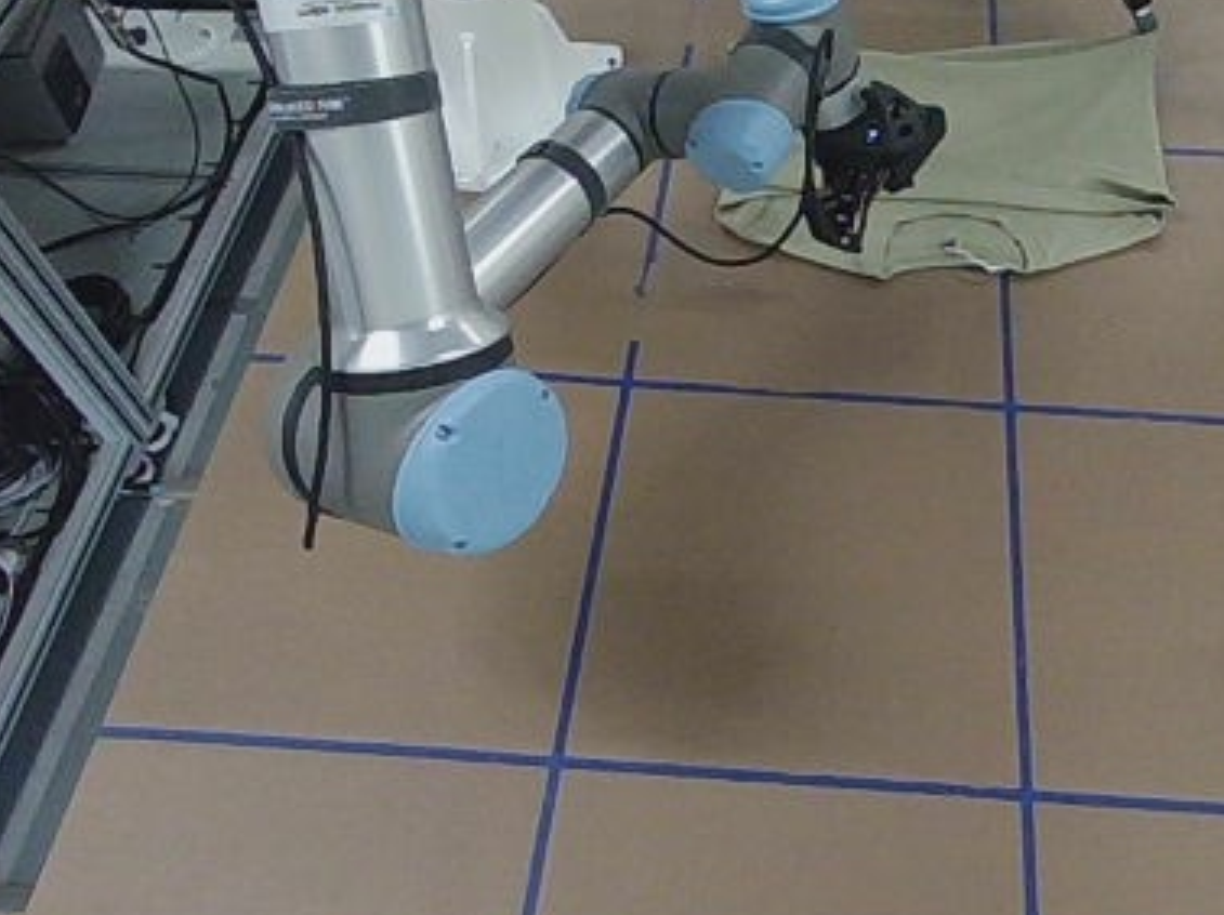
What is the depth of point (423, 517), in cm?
69.2
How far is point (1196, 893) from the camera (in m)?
0.961
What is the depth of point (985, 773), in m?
1.016
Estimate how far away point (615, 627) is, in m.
1.092
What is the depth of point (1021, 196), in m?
1.398
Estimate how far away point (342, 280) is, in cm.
68.1
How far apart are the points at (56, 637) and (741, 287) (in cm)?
135.8
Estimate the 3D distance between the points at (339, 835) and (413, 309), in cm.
52.5
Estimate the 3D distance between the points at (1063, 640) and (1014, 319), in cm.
38.0
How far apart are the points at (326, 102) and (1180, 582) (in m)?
0.843
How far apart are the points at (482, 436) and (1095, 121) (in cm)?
102.0
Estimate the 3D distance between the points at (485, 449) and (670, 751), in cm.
42.8
